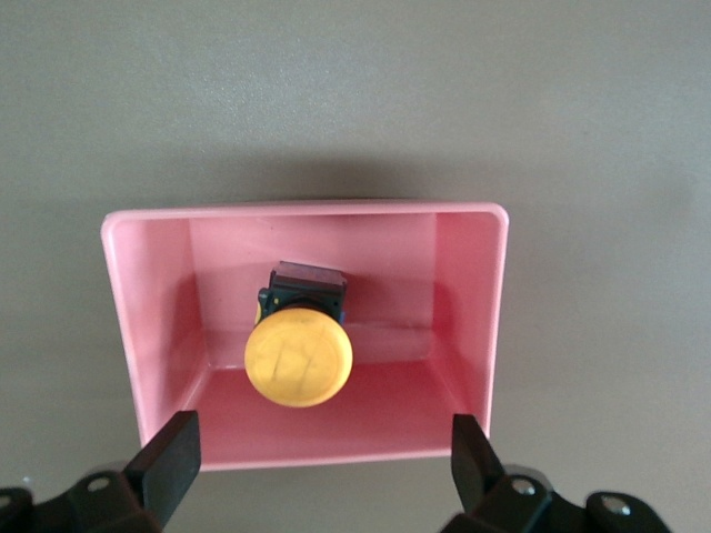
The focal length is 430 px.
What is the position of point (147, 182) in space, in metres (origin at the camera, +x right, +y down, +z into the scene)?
(-0.103, -0.042, 0.209)

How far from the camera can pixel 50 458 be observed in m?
0.246

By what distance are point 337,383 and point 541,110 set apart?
0.170 meters

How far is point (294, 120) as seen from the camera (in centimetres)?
20.8

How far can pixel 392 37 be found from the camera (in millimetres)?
201

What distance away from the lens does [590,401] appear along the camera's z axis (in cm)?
27.2

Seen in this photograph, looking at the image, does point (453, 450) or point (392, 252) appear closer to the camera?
point (453, 450)

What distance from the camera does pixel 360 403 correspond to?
21.9cm

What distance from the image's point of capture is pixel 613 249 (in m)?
0.243

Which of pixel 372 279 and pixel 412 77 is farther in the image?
pixel 372 279

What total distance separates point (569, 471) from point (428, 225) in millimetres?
198

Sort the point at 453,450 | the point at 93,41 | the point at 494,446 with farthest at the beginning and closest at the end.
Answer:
the point at 494,446 → the point at 93,41 → the point at 453,450

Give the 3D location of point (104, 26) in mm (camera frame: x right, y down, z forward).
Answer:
(-112, -107, 189)

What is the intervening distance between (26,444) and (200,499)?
0.338 feet

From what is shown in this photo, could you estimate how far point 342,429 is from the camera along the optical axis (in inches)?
7.99

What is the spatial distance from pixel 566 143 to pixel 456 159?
0.195ft

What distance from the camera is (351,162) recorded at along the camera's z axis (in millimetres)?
216

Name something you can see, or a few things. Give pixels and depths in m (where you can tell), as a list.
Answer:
- yellow button (297, 358): 0.152 m
- pink bin (299, 211)
